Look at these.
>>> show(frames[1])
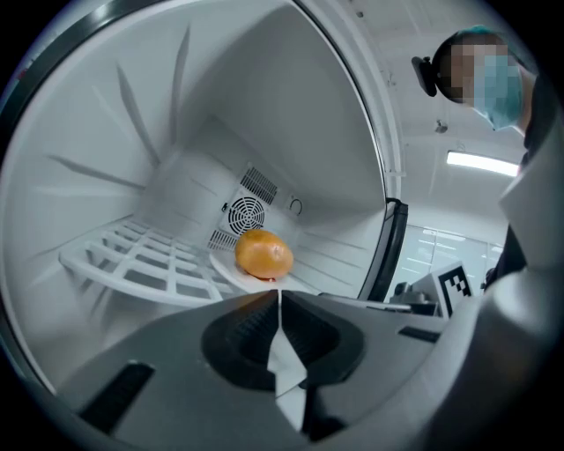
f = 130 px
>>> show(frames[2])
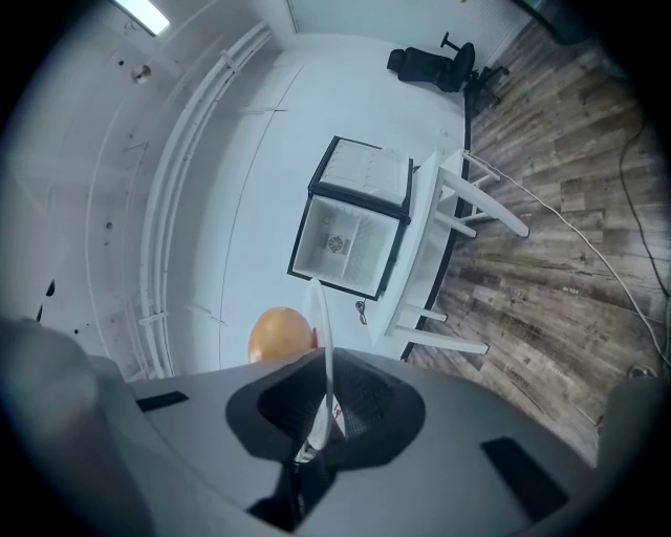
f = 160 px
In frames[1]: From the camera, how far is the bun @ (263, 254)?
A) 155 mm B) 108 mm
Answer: A)
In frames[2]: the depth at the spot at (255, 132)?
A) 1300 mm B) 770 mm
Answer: A)
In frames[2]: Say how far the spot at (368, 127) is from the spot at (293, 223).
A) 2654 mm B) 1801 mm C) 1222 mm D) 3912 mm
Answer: C)
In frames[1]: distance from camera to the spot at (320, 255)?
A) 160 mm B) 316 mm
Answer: B)
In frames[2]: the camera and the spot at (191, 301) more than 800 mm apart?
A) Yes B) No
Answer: A)
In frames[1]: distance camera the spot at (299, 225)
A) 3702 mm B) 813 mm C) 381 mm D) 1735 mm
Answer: C)
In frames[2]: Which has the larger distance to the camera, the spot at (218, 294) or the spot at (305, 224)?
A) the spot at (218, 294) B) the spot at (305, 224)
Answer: A)
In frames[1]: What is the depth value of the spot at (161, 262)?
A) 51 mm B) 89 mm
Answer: B)
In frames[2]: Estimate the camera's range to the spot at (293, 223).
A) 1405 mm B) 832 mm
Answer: A)
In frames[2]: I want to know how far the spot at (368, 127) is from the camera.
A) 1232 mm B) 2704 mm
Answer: A)
